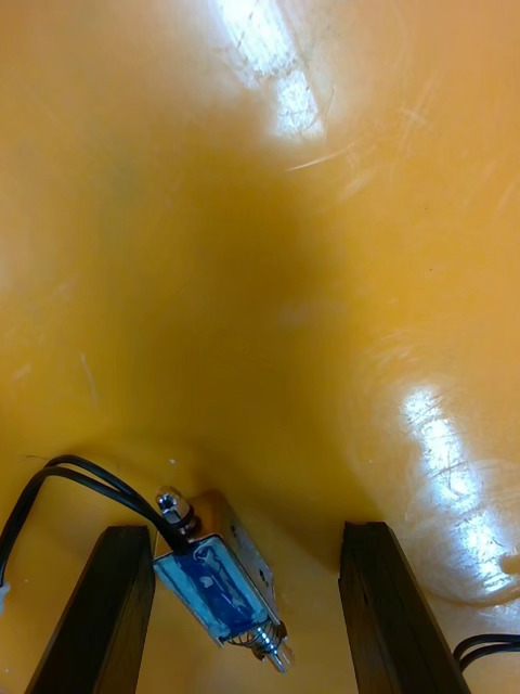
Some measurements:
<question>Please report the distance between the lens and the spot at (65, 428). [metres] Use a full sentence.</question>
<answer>In camera coordinates, the spot at (65, 428) has a depth of 0.087 m.</answer>
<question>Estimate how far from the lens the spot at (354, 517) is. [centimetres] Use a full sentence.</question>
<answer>The distance between the lens and the spot at (354, 517) is 9.8 cm.</answer>
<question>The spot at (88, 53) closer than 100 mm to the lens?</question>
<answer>yes</answer>
